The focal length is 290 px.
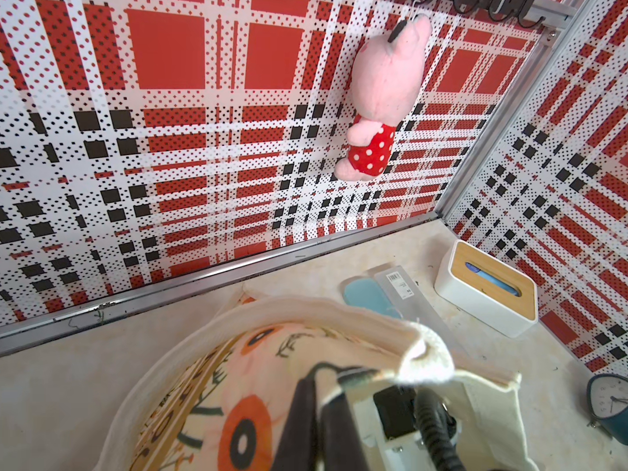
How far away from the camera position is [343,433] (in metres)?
0.072

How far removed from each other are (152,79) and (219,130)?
0.316 ft

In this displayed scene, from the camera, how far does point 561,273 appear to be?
2.149ft

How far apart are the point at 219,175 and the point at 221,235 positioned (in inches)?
5.23

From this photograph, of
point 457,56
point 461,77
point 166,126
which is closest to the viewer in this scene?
point 166,126

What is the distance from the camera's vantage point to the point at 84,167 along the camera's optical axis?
1.121 feet

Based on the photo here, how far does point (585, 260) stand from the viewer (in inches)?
24.12

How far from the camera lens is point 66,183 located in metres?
0.343

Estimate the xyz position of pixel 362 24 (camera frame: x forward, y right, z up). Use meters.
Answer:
(0.379, 0.064, 0.259)

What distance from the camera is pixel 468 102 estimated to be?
1.985 feet

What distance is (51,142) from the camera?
1.004ft

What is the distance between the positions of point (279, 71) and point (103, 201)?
276mm

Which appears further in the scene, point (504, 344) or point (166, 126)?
point (504, 344)

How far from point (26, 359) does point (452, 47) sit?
0.754 m

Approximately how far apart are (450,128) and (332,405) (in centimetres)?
68.6

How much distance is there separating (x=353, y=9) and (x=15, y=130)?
1.261 ft

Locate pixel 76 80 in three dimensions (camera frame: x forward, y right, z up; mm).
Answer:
(279, -227, 139)

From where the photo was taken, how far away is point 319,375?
0.091m

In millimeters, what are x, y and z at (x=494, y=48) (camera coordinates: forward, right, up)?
(531, 332, 321)

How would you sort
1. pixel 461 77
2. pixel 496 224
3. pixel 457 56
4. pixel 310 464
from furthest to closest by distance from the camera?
pixel 496 224
pixel 461 77
pixel 457 56
pixel 310 464

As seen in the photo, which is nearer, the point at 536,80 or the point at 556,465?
the point at 556,465

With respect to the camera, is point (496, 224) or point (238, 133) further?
point (496, 224)

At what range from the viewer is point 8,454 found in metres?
0.334
